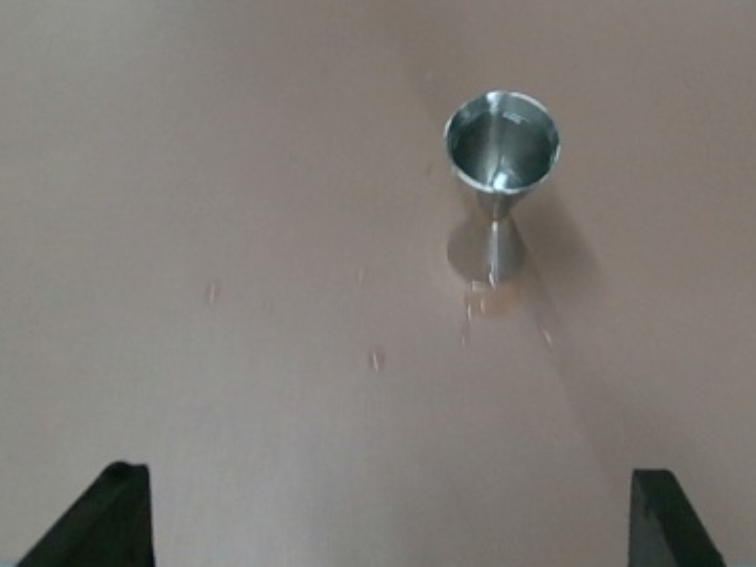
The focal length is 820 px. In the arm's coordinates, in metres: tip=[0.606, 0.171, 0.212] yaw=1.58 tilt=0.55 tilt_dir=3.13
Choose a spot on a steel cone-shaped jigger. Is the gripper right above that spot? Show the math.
Steel cone-shaped jigger: pixel (502, 139)
Going straight down, the gripper lands at: (424, 537)
Error right in the image: about 0.037 m
Error up in the image: about 0.159 m
Image right, in the arm's axes = (cos(yaw), sin(yaw)) = (cos(1.58), sin(1.58)) = (-0.009, 1.000)
Image up, in the arm's axes = (-sin(yaw), cos(yaw)) = (-1.000, -0.009)
Move = error right * image right + error up * image up = 0.037 * (-0.009, 1.000) + 0.159 * (-1.000, -0.009) = (-0.159, 0.036) m
New position = tip + move = (0.606, 0.171) + (-0.159, 0.036) = (0.447, 0.207) m
Distance to move = sqrt((-0.159)^2 + 0.036^2) = 0.163 m
Lined up (within 0.02 m)? 0.163 >= 0.02, so no
